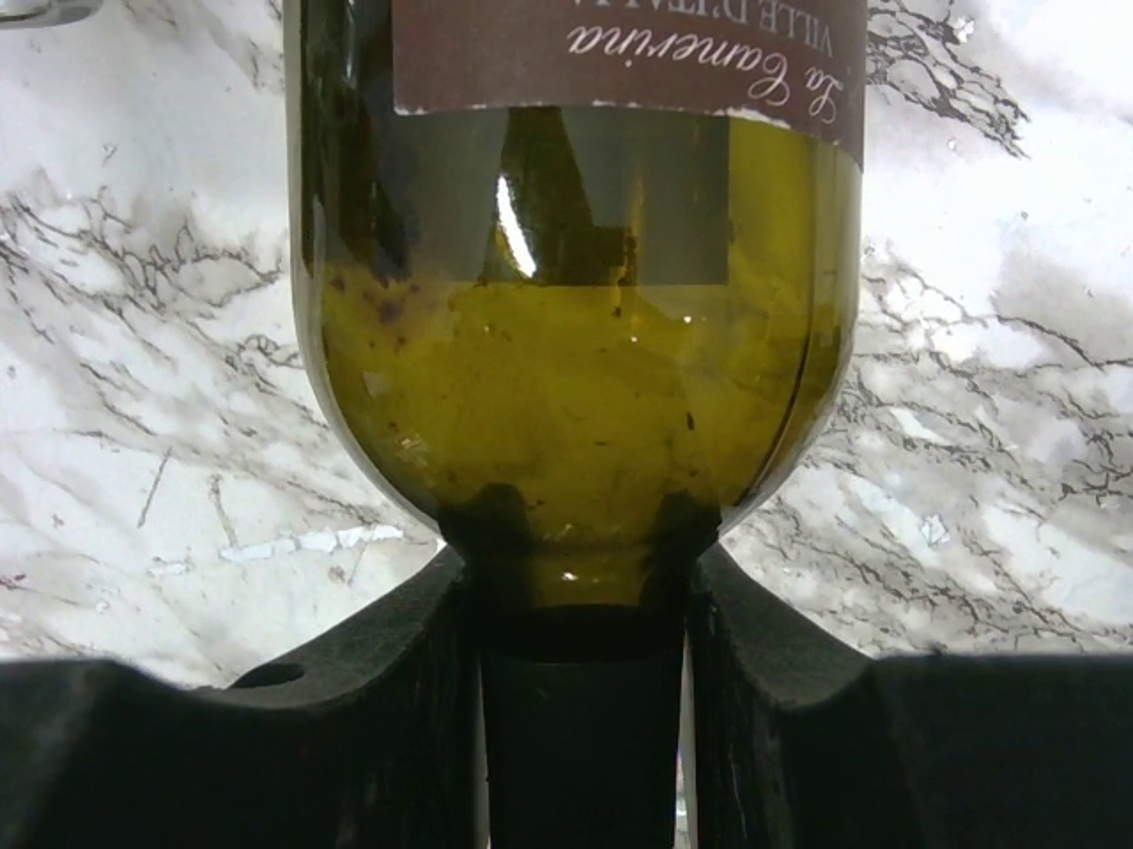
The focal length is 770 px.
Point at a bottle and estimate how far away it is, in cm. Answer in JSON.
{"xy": [578, 160], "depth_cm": 7.4}
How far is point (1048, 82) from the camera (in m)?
0.209
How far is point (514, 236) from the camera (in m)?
0.077
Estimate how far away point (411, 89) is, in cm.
7.5
